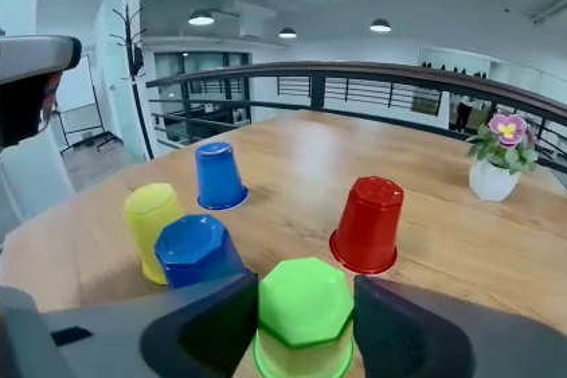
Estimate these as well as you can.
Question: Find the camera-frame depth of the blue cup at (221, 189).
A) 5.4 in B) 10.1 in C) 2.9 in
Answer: B) 10.1 in

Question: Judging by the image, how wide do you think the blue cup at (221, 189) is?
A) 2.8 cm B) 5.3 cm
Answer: B) 5.3 cm

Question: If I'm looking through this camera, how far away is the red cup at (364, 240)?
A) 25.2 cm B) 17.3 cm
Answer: B) 17.3 cm

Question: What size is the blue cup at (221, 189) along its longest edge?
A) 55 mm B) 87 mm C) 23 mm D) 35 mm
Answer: B) 87 mm

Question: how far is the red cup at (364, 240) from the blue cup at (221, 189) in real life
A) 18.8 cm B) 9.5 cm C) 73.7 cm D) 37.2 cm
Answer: A) 18.8 cm

